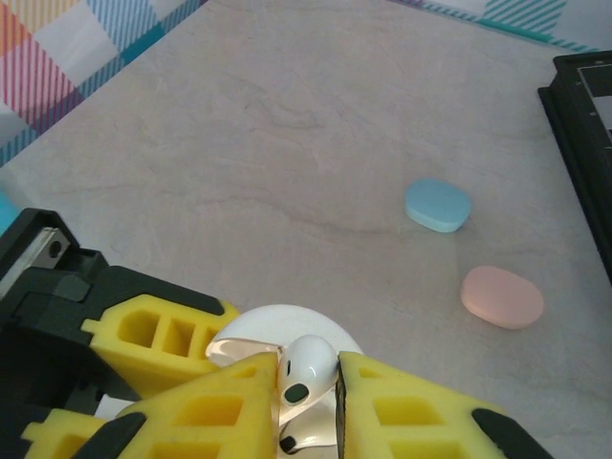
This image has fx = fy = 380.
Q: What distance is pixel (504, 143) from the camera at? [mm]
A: About 388 mm
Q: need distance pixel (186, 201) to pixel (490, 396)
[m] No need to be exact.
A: About 0.34 m
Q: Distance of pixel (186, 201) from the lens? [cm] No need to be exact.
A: About 42 cm
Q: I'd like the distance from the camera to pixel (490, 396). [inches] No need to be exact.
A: About 11 in
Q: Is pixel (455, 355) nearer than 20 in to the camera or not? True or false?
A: True
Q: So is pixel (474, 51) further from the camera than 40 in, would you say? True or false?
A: False
